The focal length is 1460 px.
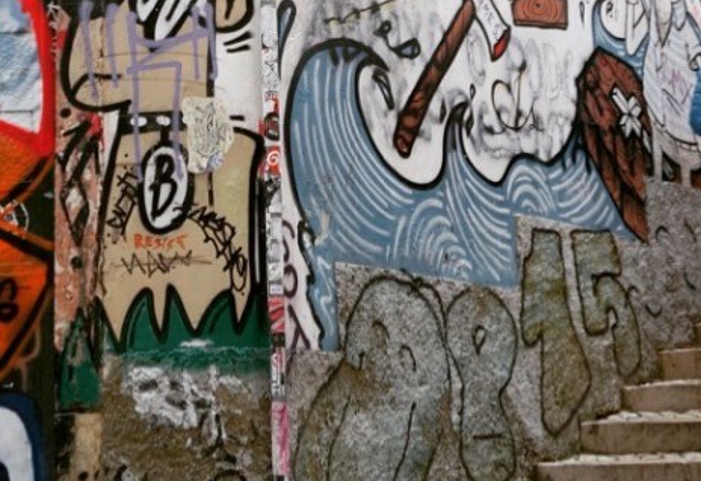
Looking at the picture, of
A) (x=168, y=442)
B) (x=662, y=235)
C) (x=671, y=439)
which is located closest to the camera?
(x=168, y=442)

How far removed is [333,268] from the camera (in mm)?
6760

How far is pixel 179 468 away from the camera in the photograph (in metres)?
6.24

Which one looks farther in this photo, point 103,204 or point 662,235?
point 662,235

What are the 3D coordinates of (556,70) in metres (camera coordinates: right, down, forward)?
(1.19, -0.98, 8.45)

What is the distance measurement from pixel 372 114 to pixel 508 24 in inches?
53.8

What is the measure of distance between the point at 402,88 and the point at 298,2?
798 mm

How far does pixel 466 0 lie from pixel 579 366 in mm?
2089

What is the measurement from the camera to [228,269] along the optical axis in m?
6.44

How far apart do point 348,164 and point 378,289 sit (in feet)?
2.03

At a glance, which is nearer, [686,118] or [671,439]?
[671,439]

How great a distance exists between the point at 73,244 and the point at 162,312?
51cm

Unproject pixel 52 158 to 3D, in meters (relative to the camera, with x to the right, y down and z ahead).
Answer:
(-1.35, -0.37, 6.59)

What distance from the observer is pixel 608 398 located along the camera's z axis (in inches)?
322

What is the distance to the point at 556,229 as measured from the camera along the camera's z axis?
822cm

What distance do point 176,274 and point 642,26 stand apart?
413cm

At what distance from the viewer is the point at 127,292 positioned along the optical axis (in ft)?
21.1

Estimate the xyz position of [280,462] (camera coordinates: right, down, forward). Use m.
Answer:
(-0.30, 0.94, 6.19)

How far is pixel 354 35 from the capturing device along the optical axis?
721 centimetres

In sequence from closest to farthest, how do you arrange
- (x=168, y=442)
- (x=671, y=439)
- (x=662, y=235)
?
(x=168, y=442)
(x=671, y=439)
(x=662, y=235)

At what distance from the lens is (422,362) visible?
7115mm

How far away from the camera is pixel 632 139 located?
29.5ft

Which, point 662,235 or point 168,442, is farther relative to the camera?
point 662,235
